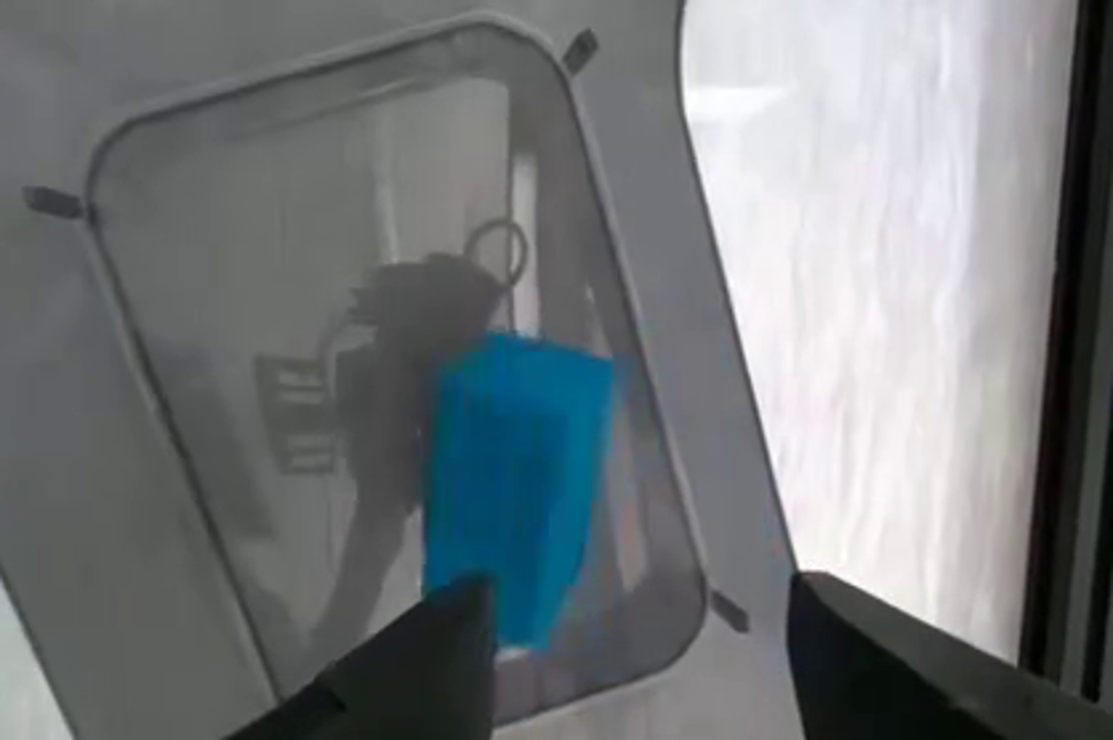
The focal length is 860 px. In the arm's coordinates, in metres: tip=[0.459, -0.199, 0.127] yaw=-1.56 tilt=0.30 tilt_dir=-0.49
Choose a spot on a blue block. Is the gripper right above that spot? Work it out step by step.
Blue block: pixel (507, 483)
Spot straight below the gripper: (532, 507)
Gap right in the image: about -0.006 m
Gap up in the image: about 0.005 m
Image right, in the arm's axes = (cos(yaw), sin(yaw)) = (cos(-1.56), sin(-1.56)) = (0.011, -1.000)
Image up, in the arm's axes = (-sin(yaw), cos(yaw)) = (1.000, 0.011)
Move = gap right * image right + gap up * image up = -0.006 * (0.011, -1.000) + 0.005 * (1.000, 0.011) = (0.005, 0.006) m
Goal = tip + move = (0.459, -0.199) + (0.005, 0.006) = (0.464, -0.193) m
Length of the move = sqrt(0.005^2 + 0.006^2) = 0.008 m
Lined up (within 0.02 m)? 0.008 < 0.02, so yes
